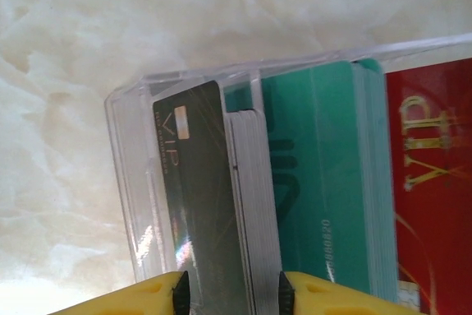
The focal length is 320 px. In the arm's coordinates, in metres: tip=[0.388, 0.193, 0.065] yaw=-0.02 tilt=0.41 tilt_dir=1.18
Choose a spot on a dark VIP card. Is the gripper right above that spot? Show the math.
Dark VIP card: pixel (199, 254)
Going straight down, the gripper lands at: (235, 287)
Gap right in the image: about -0.009 m
Gap up in the image: about 0.007 m
Image right, in the arm's axes = (cos(yaw), sin(yaw)) = (cos(-0.02), sin(-0.02)) = (1.000, -0.020)
Image up, in the arm's axes = (-sin(yaw), cos(yaw)) = (0.020, 1.000)
Move = gap right * image right + gap up * image up = -0.009 * (1.000, -0.020) + 0.007 * (0.020, 1.000) = (-0.009, 0.007) m
Goal = tip + move = (0.388, 0.193) + (-0.009, 0.007) = (0.379, 0.200) m
Distance to move = sqrt((-0.009)^2 + 0.007^2) = 0.011 m
Lined up (within 0.02 m)? 0.011 < 0.02, so yes
